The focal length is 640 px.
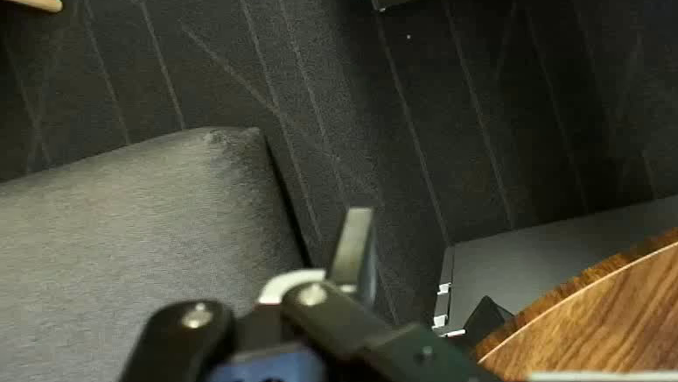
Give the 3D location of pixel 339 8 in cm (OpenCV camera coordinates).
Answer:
(0.3, -38.4, 134.8)

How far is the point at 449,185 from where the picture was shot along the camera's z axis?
4.485ft

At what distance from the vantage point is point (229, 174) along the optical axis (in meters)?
1.143

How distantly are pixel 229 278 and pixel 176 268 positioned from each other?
0.092 m

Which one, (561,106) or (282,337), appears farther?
(561,106)

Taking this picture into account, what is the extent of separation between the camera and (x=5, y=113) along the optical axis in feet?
5.081

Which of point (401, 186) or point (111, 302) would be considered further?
point (401, 186)

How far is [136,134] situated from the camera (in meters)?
1.489

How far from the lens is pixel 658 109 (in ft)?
4.122

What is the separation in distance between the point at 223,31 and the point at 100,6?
10.99 inches

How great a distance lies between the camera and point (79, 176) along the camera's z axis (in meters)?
1.205

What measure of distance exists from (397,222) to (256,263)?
36.7cm

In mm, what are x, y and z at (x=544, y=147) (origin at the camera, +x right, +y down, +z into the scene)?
(435, -91, 1315)

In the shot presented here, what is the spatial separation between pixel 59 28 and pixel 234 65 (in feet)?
1.317

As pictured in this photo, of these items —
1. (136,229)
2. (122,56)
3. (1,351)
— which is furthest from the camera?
(122,56)

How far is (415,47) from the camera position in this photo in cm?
133.1

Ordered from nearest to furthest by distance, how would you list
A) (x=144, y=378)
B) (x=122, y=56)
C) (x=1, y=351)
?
(x=144, y=378) → (x=1, y=351) → (x=122, y=56)

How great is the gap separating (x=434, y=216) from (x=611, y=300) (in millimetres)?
1072

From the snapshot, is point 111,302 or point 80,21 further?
point 80,21

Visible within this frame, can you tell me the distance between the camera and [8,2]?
1.507 m

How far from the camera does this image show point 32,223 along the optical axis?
1190 mm

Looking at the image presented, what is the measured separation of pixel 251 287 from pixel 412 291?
0.414 meters

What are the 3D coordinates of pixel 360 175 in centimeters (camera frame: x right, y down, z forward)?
(5.0, -3.4, 140.1)
